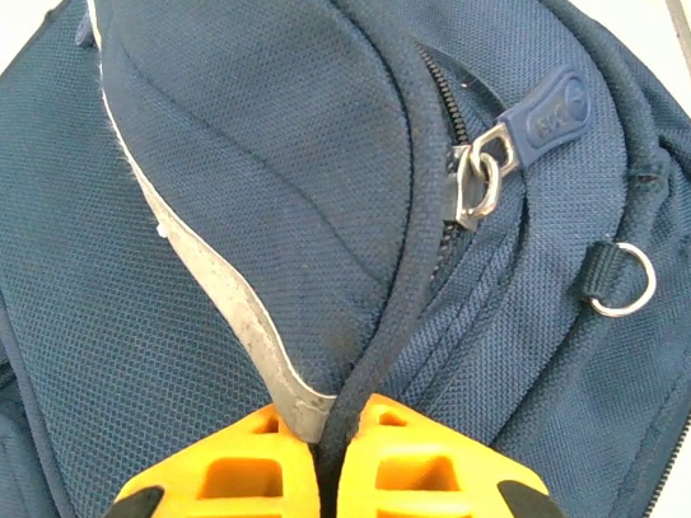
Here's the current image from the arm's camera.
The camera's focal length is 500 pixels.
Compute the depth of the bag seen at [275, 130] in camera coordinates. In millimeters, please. 81
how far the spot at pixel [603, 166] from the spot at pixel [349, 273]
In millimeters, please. 73
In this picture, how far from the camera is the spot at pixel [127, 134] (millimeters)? 96
